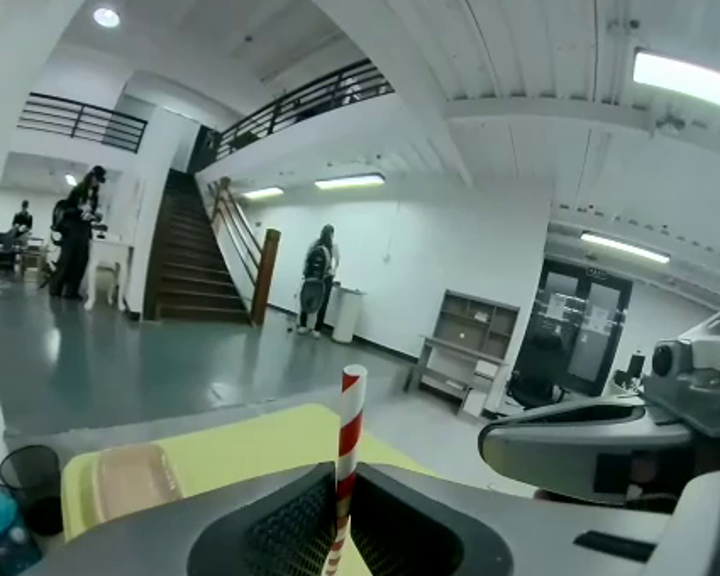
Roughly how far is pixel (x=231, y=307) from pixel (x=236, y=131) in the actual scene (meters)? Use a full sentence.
The distance from pixel (x=231, y=307) to pixel (x=236, y=131) is 4.065 meters.
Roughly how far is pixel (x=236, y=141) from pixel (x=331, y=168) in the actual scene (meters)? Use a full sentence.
The distance from pixel (x=236, y=141) to pixel (x=331, y=168) is 2.595 meters.
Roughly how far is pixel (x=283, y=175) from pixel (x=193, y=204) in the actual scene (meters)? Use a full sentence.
The distance from pixel (x=283, y=175) to pixel (x=193, y=204) is 1.937 meters.
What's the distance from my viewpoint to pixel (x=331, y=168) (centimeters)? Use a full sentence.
The camera is separated from pixel (x=331, y=168) by 397.0 centimeters.
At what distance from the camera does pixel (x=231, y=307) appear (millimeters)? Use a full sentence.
In this image, the depth of pixel (x=231, y=307) is roughly 3248 millimeters.
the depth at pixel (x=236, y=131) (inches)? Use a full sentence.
The camera sees pixel (x=236, y=131) at a depth of 190.2 inches.
